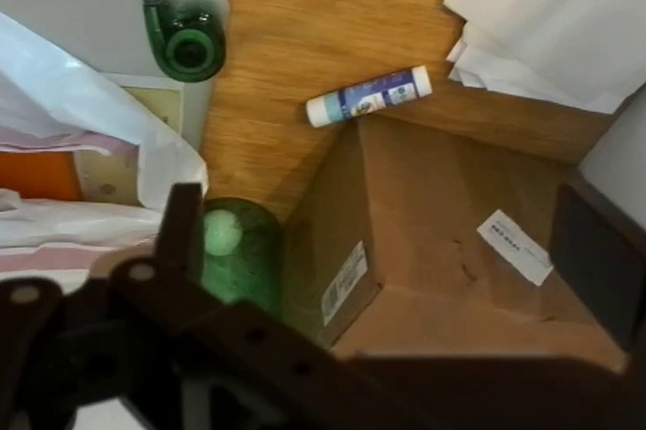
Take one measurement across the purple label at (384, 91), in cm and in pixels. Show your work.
Physical size ≈ 5.8 cm
Opposite edges: (339, 105), (414, 83)
Apparent size = √((414 - 339)² + (105 - 83)²) = 78 px
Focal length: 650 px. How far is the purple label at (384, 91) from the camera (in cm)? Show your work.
Depth = focal length × physical size / apparent size = 650 × 5.8 / 78 = 48.3 cm
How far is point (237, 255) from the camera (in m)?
0.60
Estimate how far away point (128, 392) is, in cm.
11.6
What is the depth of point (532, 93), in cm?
49.6
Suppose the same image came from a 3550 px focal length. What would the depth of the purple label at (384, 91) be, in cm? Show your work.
Depth = focal length × physical size / apparent size = 3550 × 5.8 / 78 = 264.0 cm
